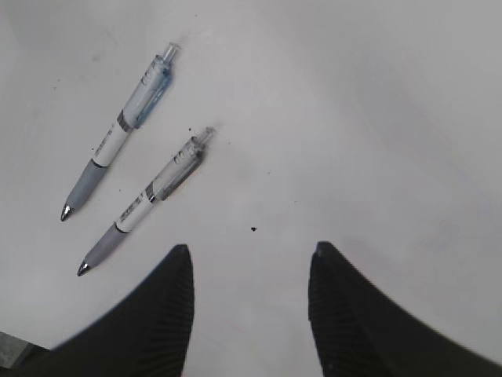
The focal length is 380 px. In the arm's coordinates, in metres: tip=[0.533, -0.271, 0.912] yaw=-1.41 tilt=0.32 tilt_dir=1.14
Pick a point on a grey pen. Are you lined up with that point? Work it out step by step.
Grey pen: pixel (187, 160)
Where the gripper would land: (298, 167)
Gap right in the image ~ -0.070 m
Gap up in the image ~ 0.002 m
Image right, in the arm's axes = (cos(yaw), sin(yaw)) = (cos(-1.41), sin(-1.41)) = (0.160, -0.987)
Image up, in the arm's axes = (-sin(yaw), cos(yaw)) = (0.987, 0.160)
Move = gap right * image right + gap up * image up = -0.070 * (0.160, -0.987) + 0.002 * (0.987, 0.160) = (-0.009, 0.069) m
Goal = tip + move = (0.533, -0.271) + (-0.009, 0.069) = (0.524, -0.202) m
Distance to move = sqrt((-0.009)**2 + 0.069**2) = 0.070 m
Lined up (within 0.02 m)? 0.070 >= 0.02, so no
